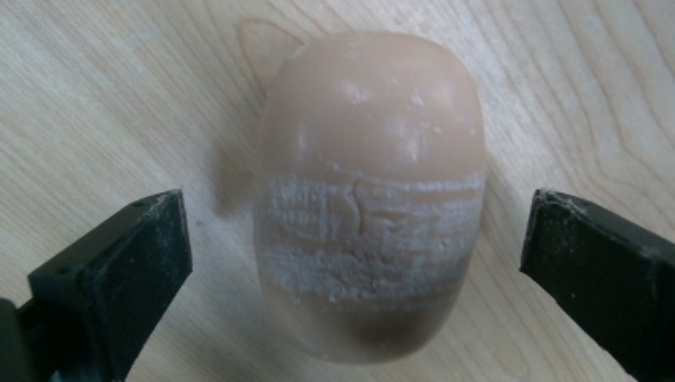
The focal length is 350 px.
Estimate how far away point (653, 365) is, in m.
0.061
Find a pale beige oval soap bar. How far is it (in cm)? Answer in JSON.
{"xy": [371, 180], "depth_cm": 7.2}
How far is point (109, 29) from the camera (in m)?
0.092
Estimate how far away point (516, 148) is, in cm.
10.1
